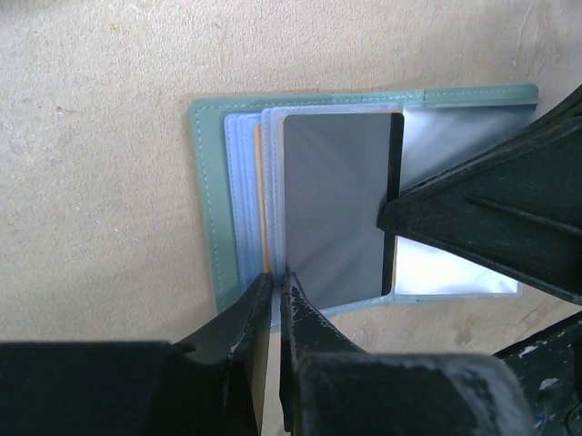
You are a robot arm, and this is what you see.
> Compare the depth of the surface at (292, 302) and the surface at (194, 219); which is closer to the camera?
The surface at (292, 302).
> the depth at the surface at (532, 298)?
23.2cm.
> How far into the scene is the surface at (166, 159), counting from the camera?
13.5cm.
> what is distance of the surface at (162, 284) to the camera
14.4cm.
